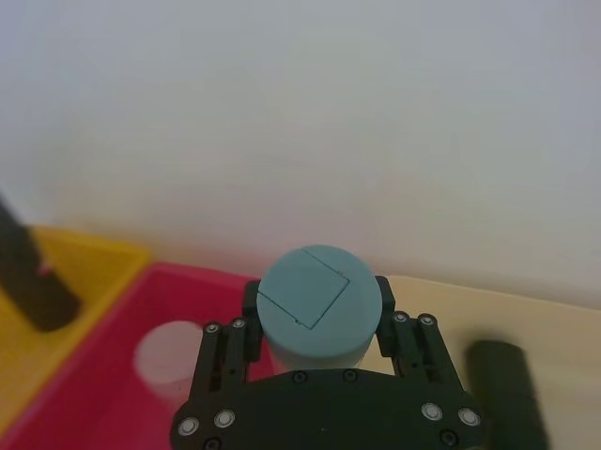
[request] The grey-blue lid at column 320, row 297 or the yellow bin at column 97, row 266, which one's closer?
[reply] Looking at the yellow bin at column 97, row 266 and the grey-blue lid at column 320, row 297, the camera sits closer to the grey-blue lid.
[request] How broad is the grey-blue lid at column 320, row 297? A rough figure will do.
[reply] Side to side, the width of the grey-blue lid at column 320, row 297 is about 51 mm.
